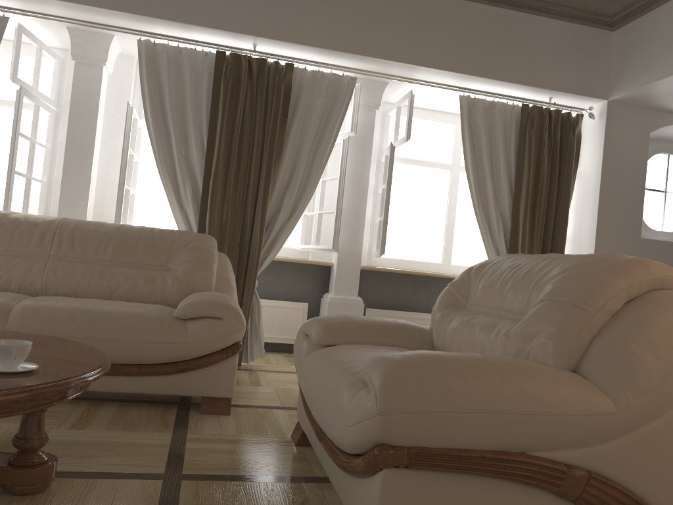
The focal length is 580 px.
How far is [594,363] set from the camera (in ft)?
5.30

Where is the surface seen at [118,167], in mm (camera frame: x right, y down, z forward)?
(-1755, -686, 4695)

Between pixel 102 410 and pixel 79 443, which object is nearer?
pixel 79 443

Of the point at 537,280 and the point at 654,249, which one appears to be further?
the point at 654,249

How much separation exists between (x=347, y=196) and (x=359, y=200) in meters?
0.11

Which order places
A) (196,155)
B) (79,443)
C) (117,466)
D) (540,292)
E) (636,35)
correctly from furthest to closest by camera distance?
(636,35) > (196,155) > (79,443) > (117,466) > (540,292)

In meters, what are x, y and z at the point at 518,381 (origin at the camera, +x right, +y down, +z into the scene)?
(0.46, 0.33, 1.48)

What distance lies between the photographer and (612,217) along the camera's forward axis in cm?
464

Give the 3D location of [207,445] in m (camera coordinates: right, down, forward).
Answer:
(-0.52, 0.78, 2.35)

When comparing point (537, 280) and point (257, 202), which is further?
point (257, 202)

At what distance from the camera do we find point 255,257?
13.4 feet

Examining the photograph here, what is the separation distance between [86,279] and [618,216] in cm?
392

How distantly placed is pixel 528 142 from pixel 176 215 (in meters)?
2.74

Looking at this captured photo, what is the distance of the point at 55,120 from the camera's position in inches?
185

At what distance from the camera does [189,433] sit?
2.48 meters

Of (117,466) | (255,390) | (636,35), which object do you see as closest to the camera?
(117,466)

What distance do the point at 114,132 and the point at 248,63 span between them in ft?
4.40

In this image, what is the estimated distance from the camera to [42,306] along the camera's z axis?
8.77ft

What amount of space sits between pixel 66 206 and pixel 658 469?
4034 mm

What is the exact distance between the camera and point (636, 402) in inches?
60.1

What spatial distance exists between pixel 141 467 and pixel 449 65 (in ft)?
11.5

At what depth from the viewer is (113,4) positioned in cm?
384

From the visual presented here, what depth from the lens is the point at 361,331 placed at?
2367 mm
